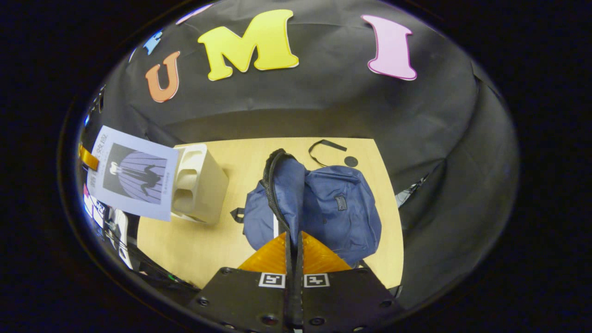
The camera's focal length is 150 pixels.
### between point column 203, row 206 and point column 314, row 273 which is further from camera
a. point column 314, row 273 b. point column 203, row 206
b

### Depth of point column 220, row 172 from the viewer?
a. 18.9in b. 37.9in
a

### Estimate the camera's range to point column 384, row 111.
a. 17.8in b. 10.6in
a

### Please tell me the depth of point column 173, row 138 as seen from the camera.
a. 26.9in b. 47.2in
a

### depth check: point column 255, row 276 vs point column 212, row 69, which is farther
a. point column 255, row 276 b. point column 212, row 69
b

